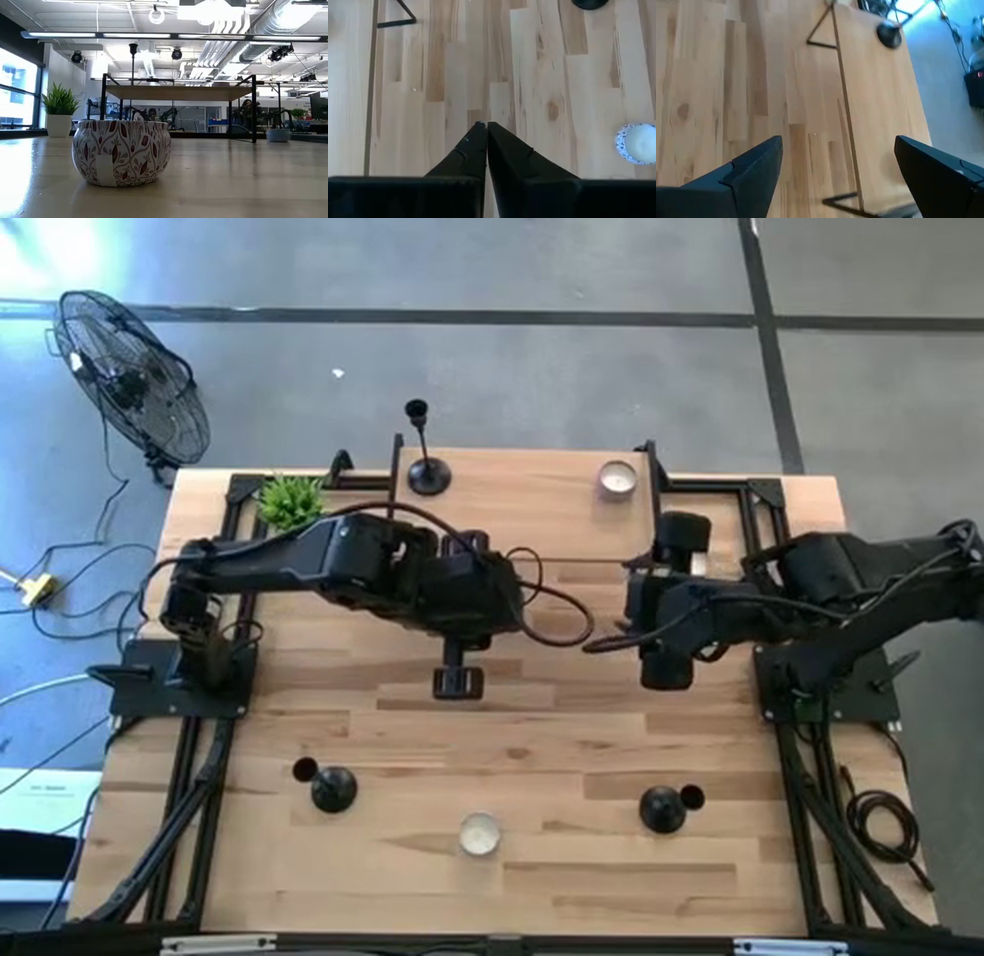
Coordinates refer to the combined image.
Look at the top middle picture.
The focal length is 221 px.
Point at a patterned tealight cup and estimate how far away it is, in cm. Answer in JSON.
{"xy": [641, 143], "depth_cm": 33.0}
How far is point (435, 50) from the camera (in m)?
0.448
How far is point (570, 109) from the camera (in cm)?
38.2
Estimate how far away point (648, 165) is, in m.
0.347
